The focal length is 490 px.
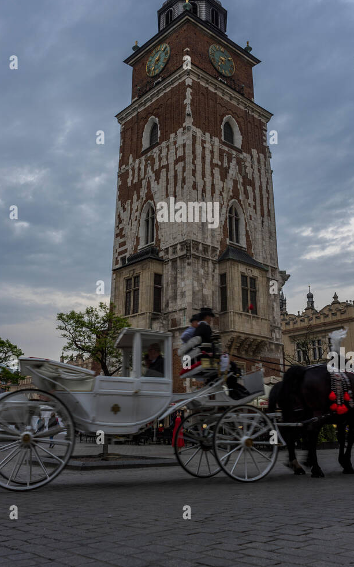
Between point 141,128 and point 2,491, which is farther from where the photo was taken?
point 141,128

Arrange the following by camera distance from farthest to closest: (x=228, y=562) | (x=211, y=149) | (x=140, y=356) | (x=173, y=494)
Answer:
(x=211, y=149) > (x=140, y=356) > (x=173, y=494) > (x=228, y=562)

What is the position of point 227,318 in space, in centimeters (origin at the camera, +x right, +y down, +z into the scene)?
(289, 197, 2810)

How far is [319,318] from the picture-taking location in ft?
164

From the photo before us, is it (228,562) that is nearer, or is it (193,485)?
(228,562)

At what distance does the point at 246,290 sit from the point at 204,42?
60.5ft

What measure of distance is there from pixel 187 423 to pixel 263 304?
911 inches

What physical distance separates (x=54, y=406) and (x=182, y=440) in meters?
2.26

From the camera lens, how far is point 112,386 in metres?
6.87

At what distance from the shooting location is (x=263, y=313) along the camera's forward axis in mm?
29911

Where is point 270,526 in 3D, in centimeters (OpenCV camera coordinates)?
(73, 189, 398)

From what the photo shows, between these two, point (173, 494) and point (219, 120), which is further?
point (219, 120)

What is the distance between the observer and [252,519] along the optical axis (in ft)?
14.0

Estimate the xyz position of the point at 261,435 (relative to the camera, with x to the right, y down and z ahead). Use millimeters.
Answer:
(1356, 2397, 7969)

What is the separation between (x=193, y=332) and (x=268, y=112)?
32.3 metres

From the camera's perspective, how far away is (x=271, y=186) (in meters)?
35.0

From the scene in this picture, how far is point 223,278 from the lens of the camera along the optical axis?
28908 mm

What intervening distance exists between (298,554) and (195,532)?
94 cm

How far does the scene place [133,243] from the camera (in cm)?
3271

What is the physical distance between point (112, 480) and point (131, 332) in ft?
7.99

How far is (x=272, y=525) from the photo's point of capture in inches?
158

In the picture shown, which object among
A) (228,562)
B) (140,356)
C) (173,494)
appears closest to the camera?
(228,562)

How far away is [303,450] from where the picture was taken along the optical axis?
13660 mm
